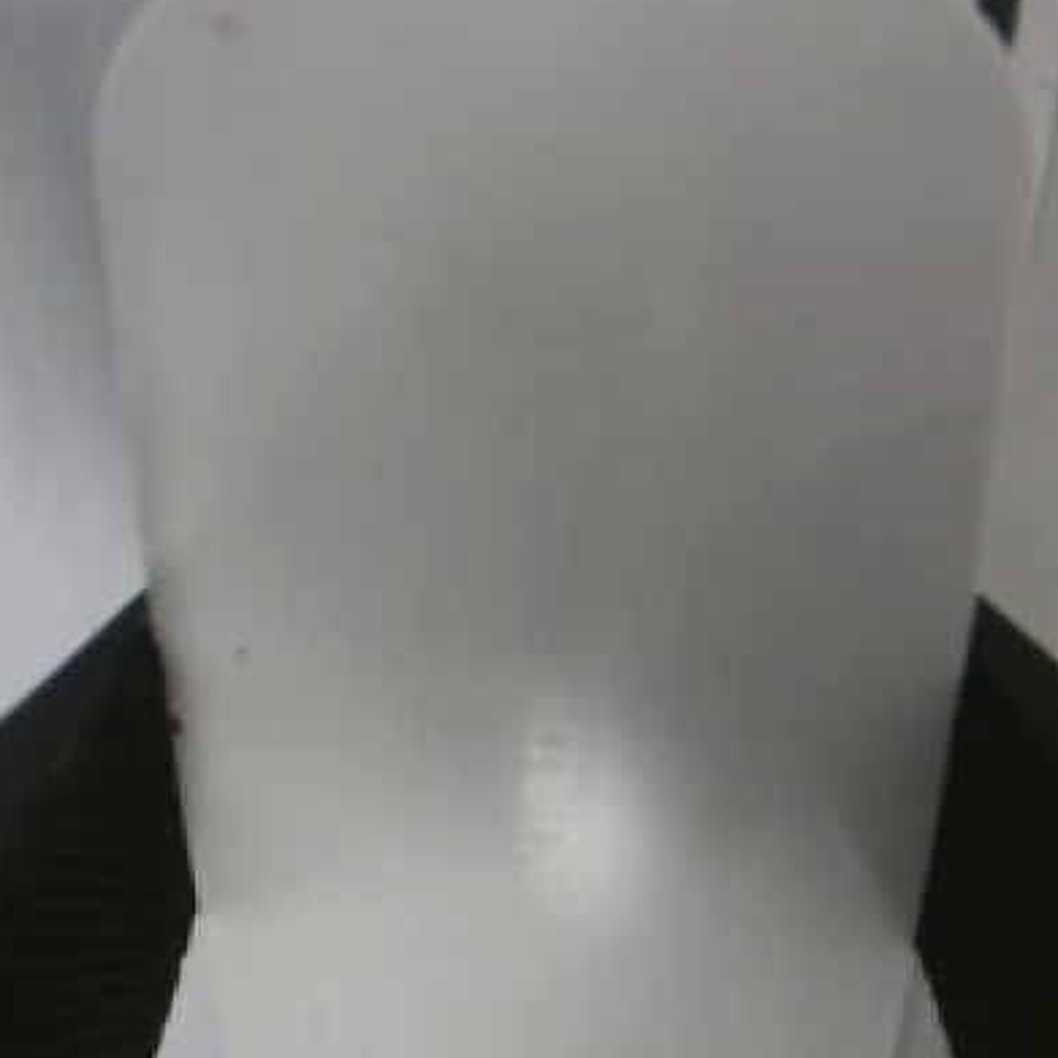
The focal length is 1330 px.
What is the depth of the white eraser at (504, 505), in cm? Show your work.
Actual span ≈ 6.2 cm
Endpoints: (142, 505), (980, 505)
Span in the image = 980 - 142 = 838 px
Distance = focal length · actual span / span in the image = 1330 · 6.2 / 838 = 9.8 cm
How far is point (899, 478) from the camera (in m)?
0.097
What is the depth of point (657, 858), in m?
0.111
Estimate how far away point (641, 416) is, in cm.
9.6
